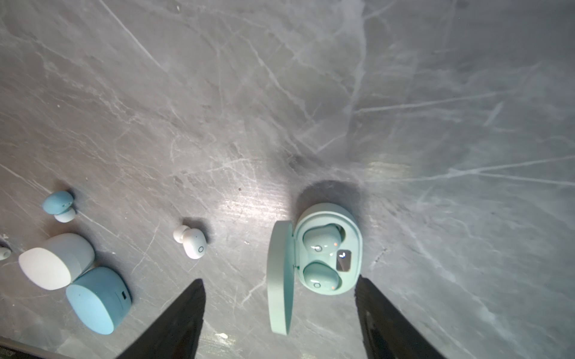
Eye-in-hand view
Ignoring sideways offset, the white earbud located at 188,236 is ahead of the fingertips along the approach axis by 5.0 cm.
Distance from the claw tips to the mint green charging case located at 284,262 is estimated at 1.1 cm.
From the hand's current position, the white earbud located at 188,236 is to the left.
